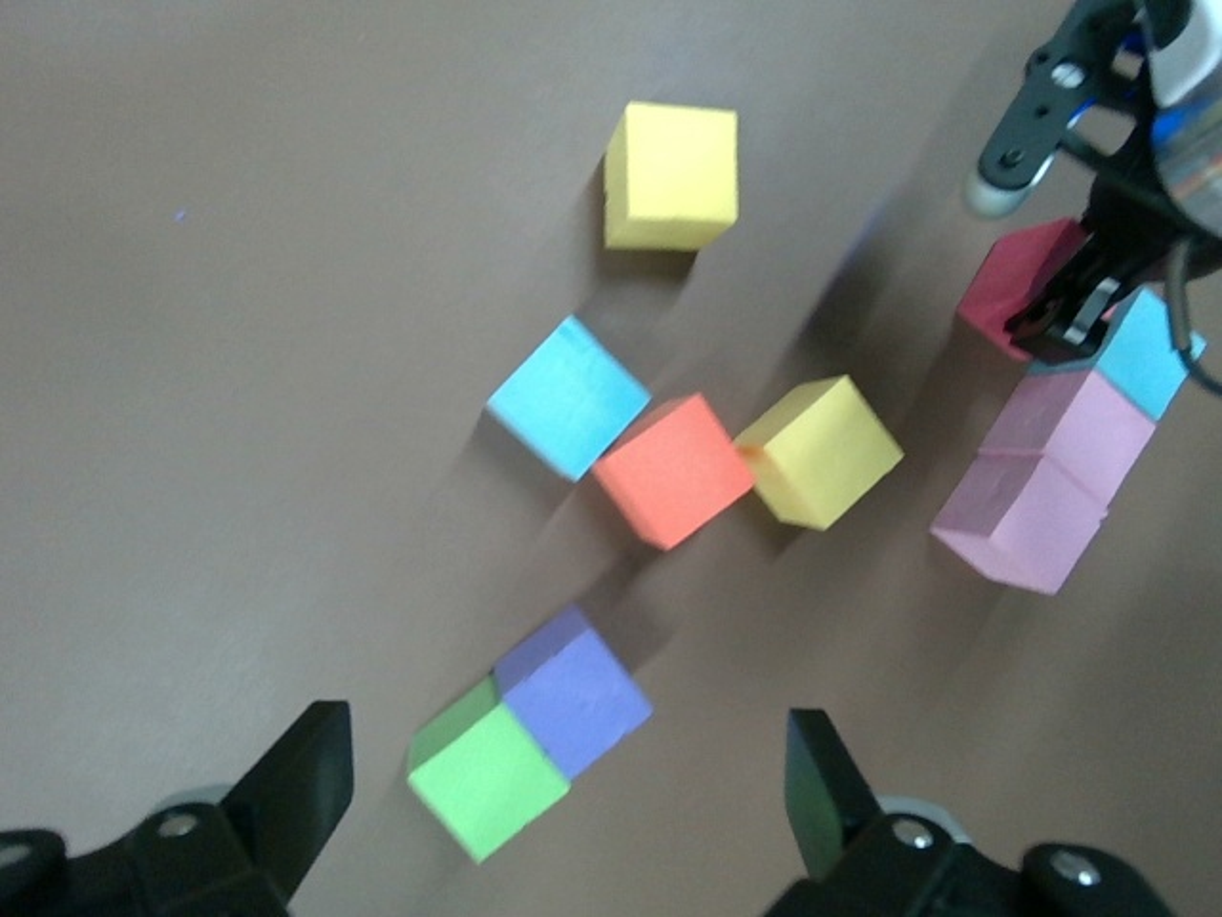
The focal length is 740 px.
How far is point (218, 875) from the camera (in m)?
0.095
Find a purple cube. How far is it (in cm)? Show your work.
Location: (569, 692)
Edges: (529, 639), (613, 745)
Size in the image = sqrt((613 - 529)^2 + (745 - 639)^2) = 135 px
Real size: about 7.5 cm
Depth = focal length * real size / size in the image = 740 * 7.5 / 135 = 41.1 cm
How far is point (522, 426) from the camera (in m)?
0.378
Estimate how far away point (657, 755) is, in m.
0.458
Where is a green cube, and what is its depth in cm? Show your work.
Location: (485, 778)
Edges: (439, 716), (524, 827)
Size in the image = sqrt((524 - 439)^2 + (827 - 716)^2) = 140 px
Real size: about 7.7 cm
Depth = focal length * real size / size in the image = 740 * 7.7 / 140 = 40.7 cm
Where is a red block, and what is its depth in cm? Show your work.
Location: (673, 472)
Edges: (638, 423), (709, 518)
Size in the image = sqrt((709 - 638)^2 + (518 - 423)^2) = 119 px
Real size: about 6.4 cm
Depth = focal length * real size / size in the image = 740 * 6.4 / 119 = 39.8 cm
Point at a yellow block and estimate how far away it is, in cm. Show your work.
Location: (673, 153)
Edges: (671, 106), (671, 249)
Size in the image = 249 - 106 = 143 px
Real size: about 7.8 cm
Depth = focal length * real size / size in the image = 740 * 7.8 / 143 = 40.4 cm
